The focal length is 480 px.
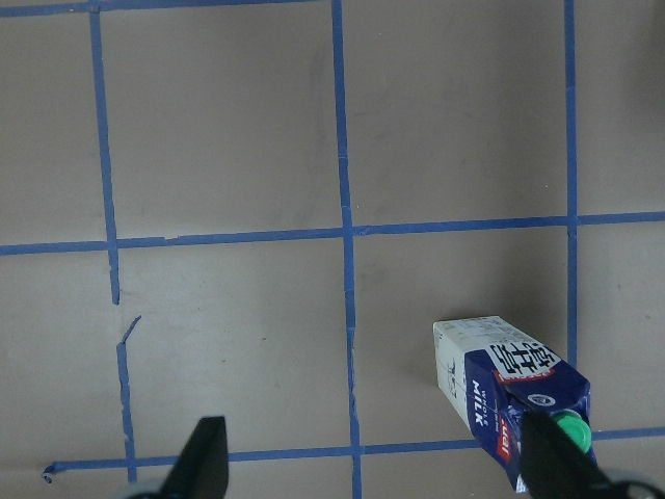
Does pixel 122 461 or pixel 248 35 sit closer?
pixel 248 35

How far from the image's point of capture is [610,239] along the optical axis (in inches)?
20.07

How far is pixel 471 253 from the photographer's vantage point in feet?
1.669

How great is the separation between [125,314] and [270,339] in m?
0.155

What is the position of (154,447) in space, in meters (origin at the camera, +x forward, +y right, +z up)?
(0.523, -0.196, -0.215)

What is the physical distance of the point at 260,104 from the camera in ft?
1.607

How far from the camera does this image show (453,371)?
17.24 inches

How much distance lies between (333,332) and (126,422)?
0.244 meters

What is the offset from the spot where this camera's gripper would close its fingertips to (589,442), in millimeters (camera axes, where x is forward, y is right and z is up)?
(168, 162, -74)

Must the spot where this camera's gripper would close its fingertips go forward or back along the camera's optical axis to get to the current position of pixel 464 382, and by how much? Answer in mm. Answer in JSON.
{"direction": "forward", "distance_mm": 248}

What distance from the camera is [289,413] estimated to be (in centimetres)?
52.2

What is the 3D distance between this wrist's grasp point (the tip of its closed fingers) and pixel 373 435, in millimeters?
394

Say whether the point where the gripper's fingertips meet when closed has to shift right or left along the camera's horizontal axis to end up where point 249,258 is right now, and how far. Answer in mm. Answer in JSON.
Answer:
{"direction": "left", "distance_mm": 100}

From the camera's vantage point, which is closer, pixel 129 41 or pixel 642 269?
pixel 129 41

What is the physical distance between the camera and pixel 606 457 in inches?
20.99

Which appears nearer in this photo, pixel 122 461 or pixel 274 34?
pixel 274 34

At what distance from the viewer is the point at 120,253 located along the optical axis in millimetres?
502

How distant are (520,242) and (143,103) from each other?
1.354 feet

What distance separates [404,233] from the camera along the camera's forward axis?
19.90 inches

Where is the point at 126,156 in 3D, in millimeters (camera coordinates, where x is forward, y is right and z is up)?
(492, -212, 95)

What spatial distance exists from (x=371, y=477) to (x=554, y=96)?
17.67 inches

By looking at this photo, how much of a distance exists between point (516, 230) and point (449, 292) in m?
0.096

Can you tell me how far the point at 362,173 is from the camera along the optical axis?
49.8cm

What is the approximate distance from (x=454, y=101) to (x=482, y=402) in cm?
29.4

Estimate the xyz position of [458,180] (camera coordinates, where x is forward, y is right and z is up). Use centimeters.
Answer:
(50.1, 12.8, 7.2)
